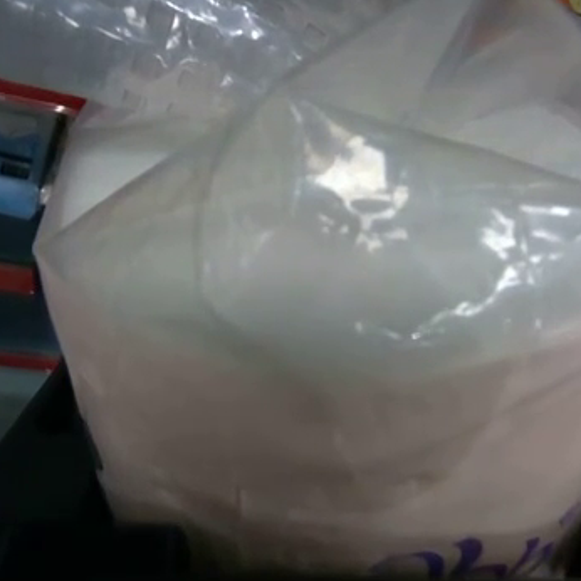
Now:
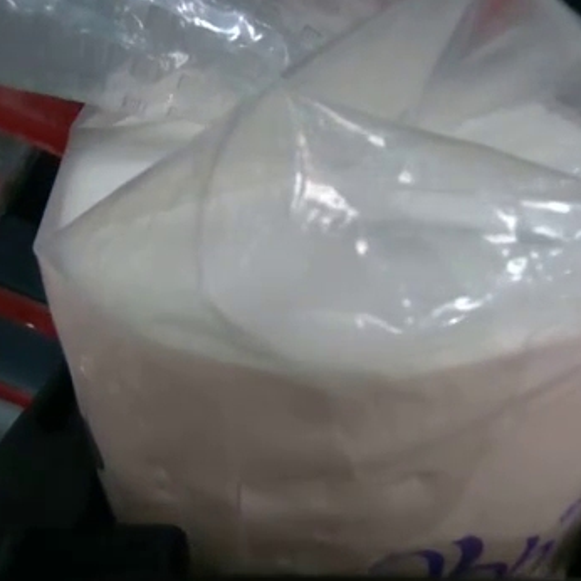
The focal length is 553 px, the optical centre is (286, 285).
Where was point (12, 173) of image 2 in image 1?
out of view
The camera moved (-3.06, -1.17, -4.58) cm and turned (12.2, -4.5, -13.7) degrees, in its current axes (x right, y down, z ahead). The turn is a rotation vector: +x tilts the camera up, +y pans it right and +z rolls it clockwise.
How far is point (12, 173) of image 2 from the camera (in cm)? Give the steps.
Same point in image 1: out of view, so can't triangulate
Estimated depth ~ 71.3 cm
